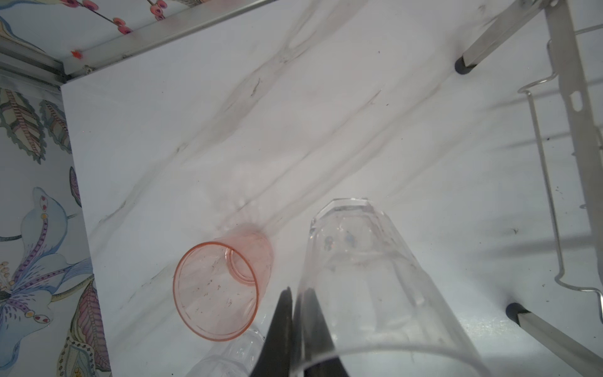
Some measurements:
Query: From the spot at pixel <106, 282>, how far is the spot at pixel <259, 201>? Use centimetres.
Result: 23.3 centimetres
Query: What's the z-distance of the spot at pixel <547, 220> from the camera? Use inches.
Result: 7.8 inches
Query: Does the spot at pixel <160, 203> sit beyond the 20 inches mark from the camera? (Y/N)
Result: N
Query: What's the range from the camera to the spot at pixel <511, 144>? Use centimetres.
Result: 20.3 centimetres
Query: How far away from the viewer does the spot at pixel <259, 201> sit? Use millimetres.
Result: 244 millimetres
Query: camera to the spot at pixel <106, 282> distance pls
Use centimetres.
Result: 27.7 centimetres
